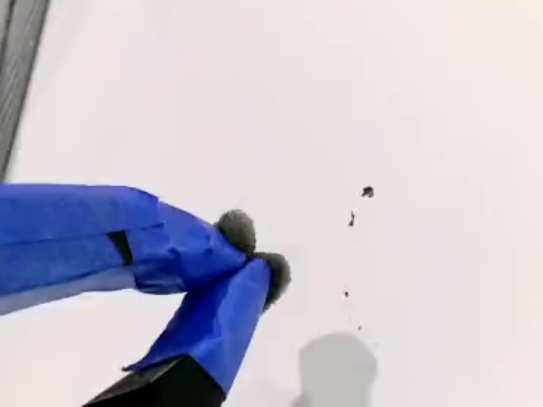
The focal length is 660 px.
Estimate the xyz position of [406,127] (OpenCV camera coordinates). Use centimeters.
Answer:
(3.7, -2.1, 18.2)

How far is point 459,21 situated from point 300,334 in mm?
98

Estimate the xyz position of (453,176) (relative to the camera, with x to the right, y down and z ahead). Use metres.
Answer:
(0.046, -0.007, 0.166)

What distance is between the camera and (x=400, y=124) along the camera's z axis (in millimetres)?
185

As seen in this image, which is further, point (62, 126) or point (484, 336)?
point (62, 126)

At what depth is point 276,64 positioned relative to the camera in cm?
23.1

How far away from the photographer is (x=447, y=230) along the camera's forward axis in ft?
0.528

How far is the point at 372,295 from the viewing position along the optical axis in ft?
0.548

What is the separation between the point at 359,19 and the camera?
214 millimetres

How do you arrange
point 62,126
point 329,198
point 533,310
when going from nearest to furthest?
1. point 533,310
2. point 329,198
3. point 62,126

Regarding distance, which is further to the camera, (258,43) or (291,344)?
(258,43)

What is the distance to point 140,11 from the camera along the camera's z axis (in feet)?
1.028

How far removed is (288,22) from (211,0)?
0.054 m

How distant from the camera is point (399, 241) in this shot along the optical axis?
6.64 inches

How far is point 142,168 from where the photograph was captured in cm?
25.6

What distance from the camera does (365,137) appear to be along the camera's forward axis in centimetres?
19.1

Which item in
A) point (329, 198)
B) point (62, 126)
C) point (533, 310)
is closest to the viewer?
point (533, 310)

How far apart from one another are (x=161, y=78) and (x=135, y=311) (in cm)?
10.3

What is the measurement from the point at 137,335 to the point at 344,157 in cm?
8.6

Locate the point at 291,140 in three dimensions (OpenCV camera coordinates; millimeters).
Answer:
(6, -20, 210)

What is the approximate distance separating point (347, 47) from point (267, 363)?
0.333 ft

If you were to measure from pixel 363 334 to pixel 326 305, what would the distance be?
0.014 metres

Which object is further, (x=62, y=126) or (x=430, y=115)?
(x=62, y=126)
